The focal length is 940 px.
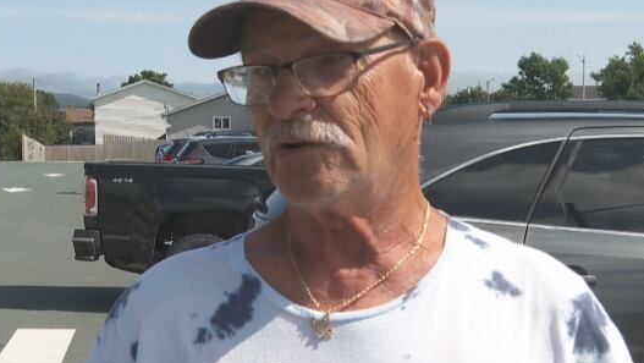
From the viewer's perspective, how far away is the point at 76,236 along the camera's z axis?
26.3 ft

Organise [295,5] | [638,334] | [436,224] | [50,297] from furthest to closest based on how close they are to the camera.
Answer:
[50,297] → [638,334] → [436,224] → [295,5]

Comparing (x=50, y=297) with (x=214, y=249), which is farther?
(x=50, y=297)

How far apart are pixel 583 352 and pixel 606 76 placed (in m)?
51.4

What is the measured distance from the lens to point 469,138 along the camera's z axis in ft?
14.9

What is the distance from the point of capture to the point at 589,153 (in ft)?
14.5

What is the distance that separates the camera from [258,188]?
7.43 metres

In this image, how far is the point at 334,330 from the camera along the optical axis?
150 centimetres

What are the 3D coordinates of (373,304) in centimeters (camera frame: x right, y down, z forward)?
(8, 20, 156)

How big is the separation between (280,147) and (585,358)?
1.98 ft

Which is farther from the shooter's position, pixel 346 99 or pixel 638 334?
pixel 638 334

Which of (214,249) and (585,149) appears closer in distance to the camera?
(214,249)

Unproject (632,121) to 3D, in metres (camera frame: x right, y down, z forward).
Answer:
(1.49, -0.29, 4.59)

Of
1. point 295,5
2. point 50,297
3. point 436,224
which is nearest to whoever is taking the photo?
point 295,5

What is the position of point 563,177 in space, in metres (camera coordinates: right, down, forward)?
(1.11, -0.02, 4.39)

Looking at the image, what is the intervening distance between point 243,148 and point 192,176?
413 inches

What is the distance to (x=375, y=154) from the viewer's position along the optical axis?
154 centimetres

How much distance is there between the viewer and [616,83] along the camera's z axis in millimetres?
48984

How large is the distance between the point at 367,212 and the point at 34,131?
7758 cm

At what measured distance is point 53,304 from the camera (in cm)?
875

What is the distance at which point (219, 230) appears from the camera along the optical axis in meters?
7.60

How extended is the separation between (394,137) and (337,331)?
1.10 feet

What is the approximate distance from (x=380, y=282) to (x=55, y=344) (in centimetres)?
602
